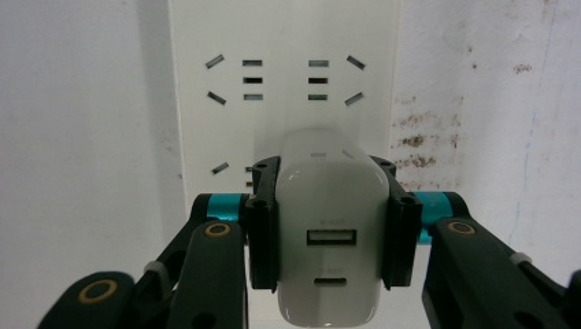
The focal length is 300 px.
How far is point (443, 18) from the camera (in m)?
0.14
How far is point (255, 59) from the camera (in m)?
0.11
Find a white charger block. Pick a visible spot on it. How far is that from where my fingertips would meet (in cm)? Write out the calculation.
Where the fingertips would meet: pixel (313, 181), depth ≈ 11.2 cm
White charger block: pixel (332, 183), depth ≈ 7.6 cm
Ahead = object depth - fingertip depth = 7.6 - 11.2 = -3.6 cm
Right of the fingertips ≈ 0.2 cm
Down from the fingertips ≈ -0.2 cm
Straight-line distance = √(ahead² + right² + down²) = √((-3.6)² + 0.2² + (-0.2)²) = 3.6 cm
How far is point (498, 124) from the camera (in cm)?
14.8
